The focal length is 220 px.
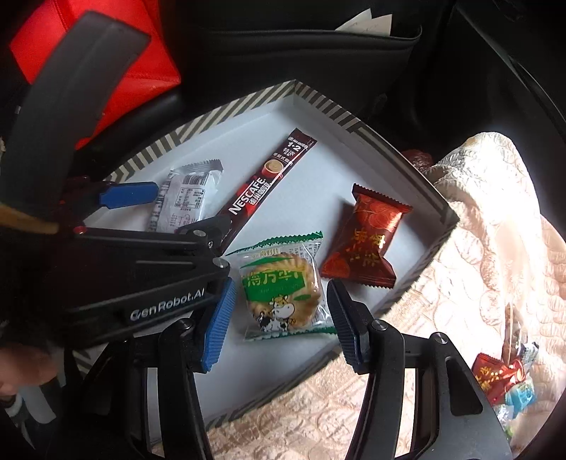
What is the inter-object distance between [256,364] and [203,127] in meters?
0.21

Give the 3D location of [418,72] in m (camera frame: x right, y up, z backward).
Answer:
(0.365, 0.419, -0.372)

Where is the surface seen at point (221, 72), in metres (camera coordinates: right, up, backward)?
(-0.059, 0.159, -0.170)

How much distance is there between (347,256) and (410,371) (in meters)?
0.10

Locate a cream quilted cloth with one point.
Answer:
(495, 248)

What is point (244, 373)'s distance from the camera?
12.4cm

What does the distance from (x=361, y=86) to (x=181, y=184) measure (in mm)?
314

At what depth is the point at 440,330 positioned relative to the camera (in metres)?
0.12

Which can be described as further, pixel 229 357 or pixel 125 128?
pixel 125 128

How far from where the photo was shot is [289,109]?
222 millimetres

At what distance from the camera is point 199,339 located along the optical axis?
6.8cm

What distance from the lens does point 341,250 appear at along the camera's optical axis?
0.14m

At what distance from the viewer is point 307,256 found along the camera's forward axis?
137mm

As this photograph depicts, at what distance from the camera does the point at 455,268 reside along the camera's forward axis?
0.14m

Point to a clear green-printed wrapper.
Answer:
[283,290]

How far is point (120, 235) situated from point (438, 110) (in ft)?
2.22

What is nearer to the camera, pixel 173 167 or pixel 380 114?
pixel 173 167

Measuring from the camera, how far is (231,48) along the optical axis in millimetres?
145

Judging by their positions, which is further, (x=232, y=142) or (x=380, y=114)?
(x=380, y=114)

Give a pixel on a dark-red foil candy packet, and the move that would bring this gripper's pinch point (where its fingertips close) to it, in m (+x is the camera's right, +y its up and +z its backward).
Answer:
(364, 244), offset (0.054, 0.028, -0.007)
